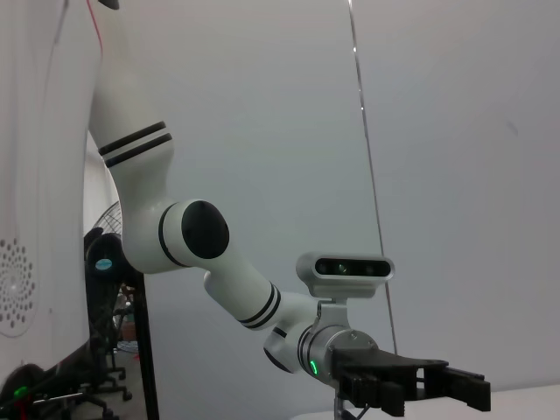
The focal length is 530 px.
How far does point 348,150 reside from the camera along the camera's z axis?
93.8cm

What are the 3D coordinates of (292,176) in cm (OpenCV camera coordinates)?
(1.2, -6.2, 94.1)

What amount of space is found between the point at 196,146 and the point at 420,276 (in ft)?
1.504

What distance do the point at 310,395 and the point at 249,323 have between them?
1.234 ft

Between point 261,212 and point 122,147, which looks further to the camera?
point 261,212

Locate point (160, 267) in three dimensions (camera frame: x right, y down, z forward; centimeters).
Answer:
(-13.8, 6.2, 58.5)

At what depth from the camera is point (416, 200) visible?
933 mm

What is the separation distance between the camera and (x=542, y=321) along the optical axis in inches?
36.45

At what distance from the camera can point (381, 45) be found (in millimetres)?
933

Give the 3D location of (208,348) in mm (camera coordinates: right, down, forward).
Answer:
(-137, 244, 943)

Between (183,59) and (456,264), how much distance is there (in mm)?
602

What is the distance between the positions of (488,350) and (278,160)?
49.5 centimetres

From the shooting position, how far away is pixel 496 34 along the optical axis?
91.8 centimetres

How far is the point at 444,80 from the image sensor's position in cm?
92.6

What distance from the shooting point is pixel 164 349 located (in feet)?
3.105

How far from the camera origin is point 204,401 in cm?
94.2

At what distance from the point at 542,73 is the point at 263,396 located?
0.739 m

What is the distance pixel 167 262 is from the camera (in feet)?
1.896

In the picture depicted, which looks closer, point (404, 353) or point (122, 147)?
point (122, 147)

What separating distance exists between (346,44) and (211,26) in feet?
0.796

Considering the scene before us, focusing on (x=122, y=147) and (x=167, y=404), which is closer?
(x=122, y=147)
